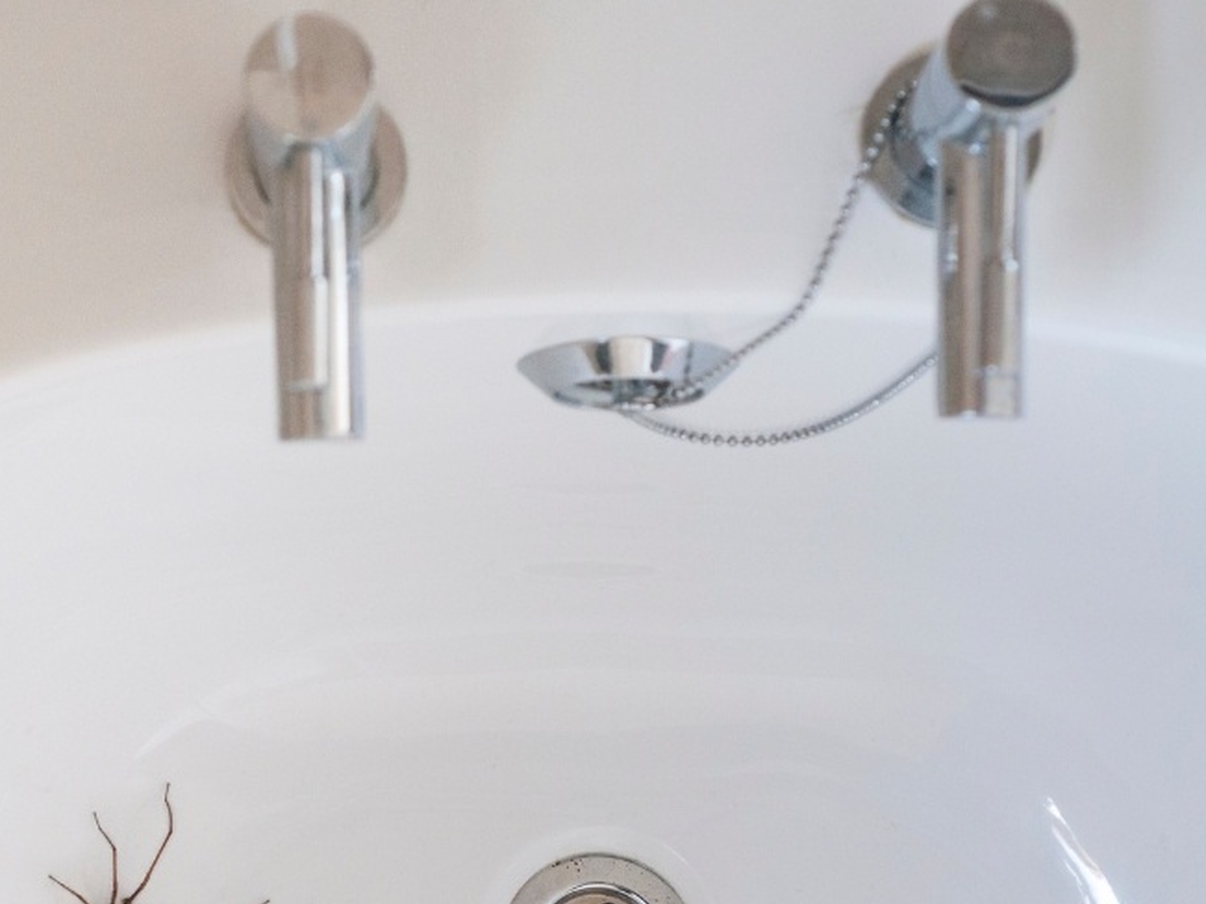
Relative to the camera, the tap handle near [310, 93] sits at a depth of 52.9 centimeters.
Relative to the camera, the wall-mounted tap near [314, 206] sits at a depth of 53.9 centimeters.
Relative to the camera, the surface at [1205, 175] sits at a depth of 61.6 centimeters.
